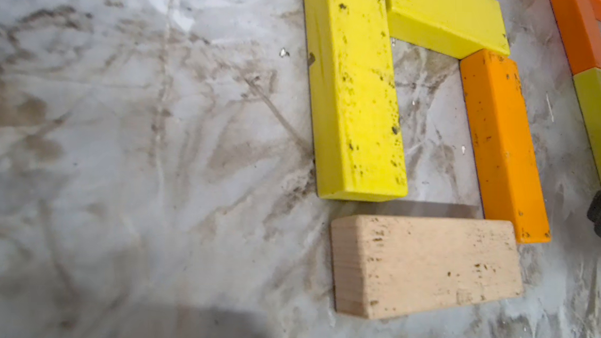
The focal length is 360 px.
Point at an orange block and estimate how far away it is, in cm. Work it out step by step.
Location: (497, 111)
Edges: (483, 50), (521, 243)
Size in pixels = sqrt((521 - 483)^2 + (243 - 50)^2) = 197 px
Real size: about 8.6 cm
Distance = focal length * real size / size in pixels = 360 * 8.6 / 197 = 15.7 cm
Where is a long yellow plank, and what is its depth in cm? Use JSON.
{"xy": [354, 109], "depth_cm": 11.8}
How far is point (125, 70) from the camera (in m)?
0.097
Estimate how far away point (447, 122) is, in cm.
16.9
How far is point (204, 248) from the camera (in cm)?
9.9
